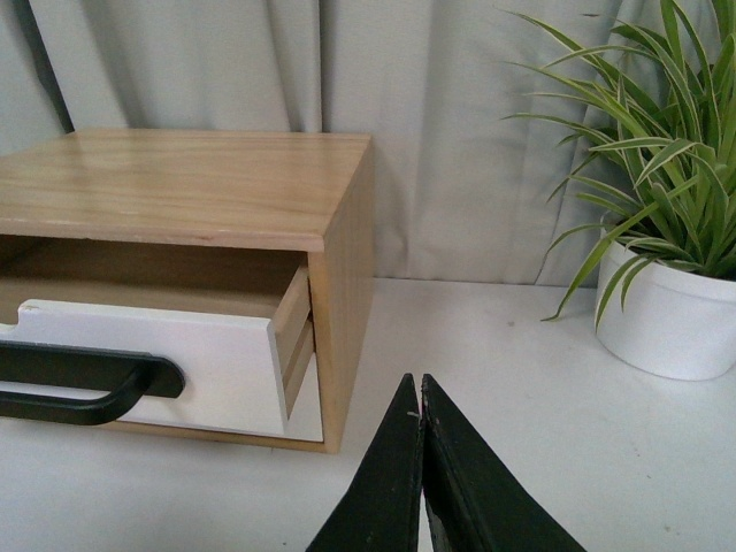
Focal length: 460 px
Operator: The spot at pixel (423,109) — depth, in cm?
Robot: approximately 49.8 cm
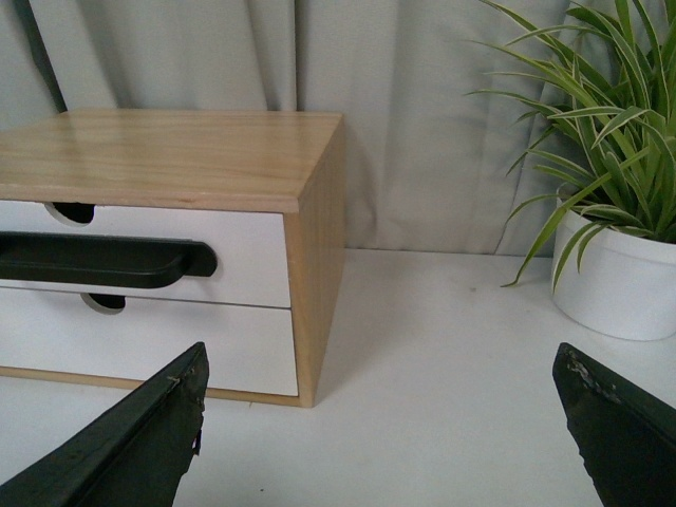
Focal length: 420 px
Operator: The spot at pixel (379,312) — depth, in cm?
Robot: approximately 51.1 cm
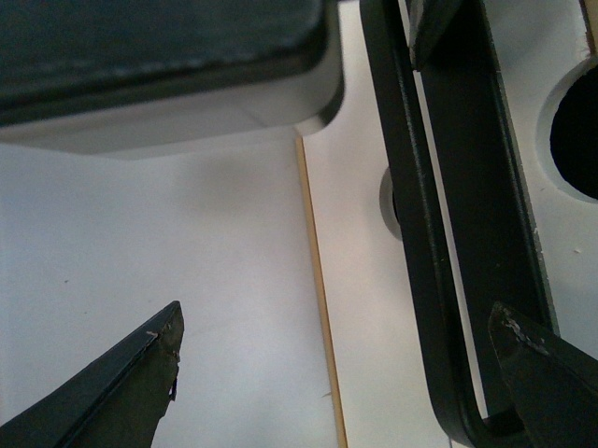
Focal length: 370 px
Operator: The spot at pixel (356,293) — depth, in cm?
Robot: approximately 21.7 cm
